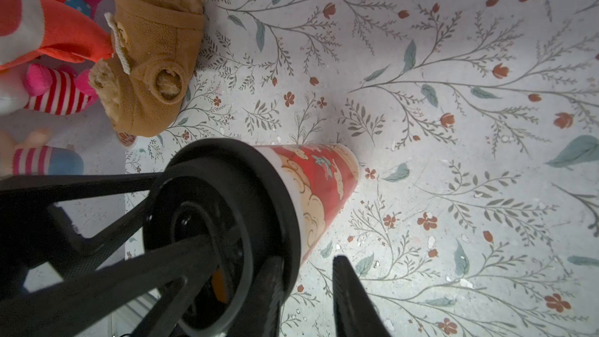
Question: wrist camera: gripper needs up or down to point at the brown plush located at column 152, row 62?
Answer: up

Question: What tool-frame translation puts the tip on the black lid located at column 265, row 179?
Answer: left 2.0 cm, up 2.6 cm, forward 2.3 cm

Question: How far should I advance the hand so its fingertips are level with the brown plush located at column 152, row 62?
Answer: 23.9 cm

